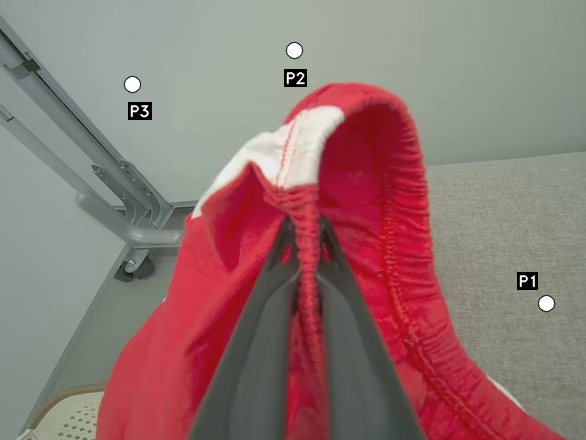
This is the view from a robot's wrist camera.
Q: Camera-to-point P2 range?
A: 460 millimeters
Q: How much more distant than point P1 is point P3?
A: 397 millimeters
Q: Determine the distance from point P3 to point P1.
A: 668 millimeters
